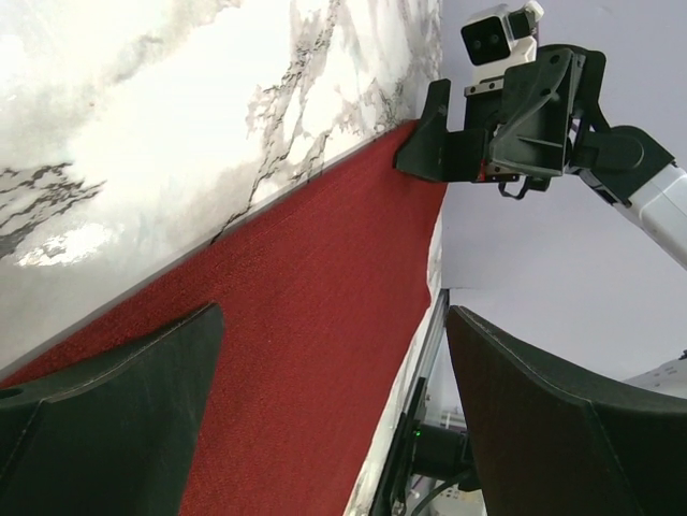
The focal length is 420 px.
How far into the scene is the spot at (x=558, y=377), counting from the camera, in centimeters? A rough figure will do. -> The camera is 8 cm from the spot at (x=558, y=377).
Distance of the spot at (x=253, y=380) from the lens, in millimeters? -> Somewhere near 180 mm.
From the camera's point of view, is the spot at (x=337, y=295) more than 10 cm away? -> yes
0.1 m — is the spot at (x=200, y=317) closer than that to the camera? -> no
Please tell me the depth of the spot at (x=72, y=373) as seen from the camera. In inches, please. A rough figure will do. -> Approximately 3 in.
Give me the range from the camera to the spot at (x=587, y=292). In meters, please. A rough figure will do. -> 0.70 m.
